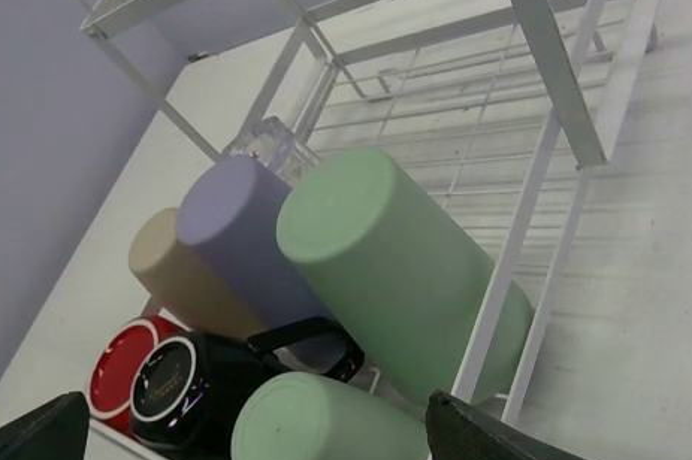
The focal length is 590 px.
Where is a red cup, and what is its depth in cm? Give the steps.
Pixel: (117, 368)
Edges: (104, 422), (155, 315)
Span in the image = √((155 − 104)² + (422 − 315)²) = 119 px
True span ≈ 7.3 cm
Depth = focal length × true span ÷ span in the image = 590 × 7.3 ÷ 119 = 36.2 cm
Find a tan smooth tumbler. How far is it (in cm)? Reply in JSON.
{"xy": [169, 271], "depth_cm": 37.3}
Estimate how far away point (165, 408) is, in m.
0.279
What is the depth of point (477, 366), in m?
0.257
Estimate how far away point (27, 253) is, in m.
0.861
